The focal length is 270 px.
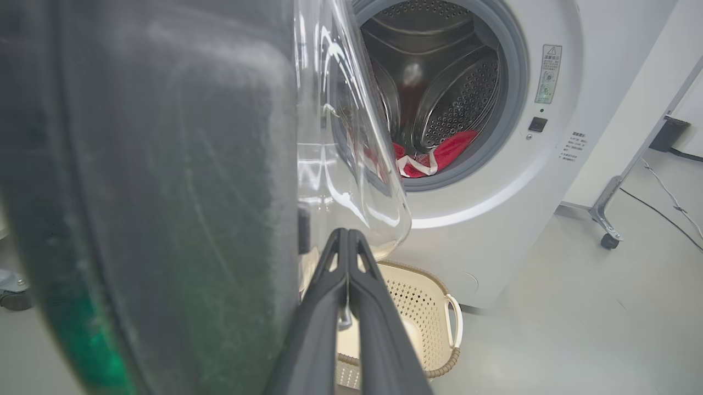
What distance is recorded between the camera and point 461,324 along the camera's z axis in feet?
1.471

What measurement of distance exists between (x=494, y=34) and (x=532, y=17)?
49 millimetres

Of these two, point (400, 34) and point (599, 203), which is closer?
point (400, 34)

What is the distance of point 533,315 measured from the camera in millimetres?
685

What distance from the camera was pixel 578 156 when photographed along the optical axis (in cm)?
40.8

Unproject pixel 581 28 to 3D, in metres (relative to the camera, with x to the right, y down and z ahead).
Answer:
(0.295, -0.236, 0.324)

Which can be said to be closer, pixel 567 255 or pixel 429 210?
pixel 429 210

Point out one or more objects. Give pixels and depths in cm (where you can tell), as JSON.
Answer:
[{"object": "castor", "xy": [609, 241], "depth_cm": 98.0}, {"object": "cable", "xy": [655, 209]}]

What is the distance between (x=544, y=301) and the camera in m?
0.734

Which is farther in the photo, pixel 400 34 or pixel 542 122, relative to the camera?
pixel 400 34

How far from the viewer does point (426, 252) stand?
1.857 ft

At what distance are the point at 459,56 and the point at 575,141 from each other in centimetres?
38.7

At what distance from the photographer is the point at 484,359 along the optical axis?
57.0 centimetres

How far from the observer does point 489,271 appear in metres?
0.569

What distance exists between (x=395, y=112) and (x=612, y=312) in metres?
0.838

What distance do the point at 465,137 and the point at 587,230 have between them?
992 millimetres

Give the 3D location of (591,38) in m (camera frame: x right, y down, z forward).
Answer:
(0.308, -0.224, 0.326)

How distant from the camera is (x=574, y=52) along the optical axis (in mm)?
344
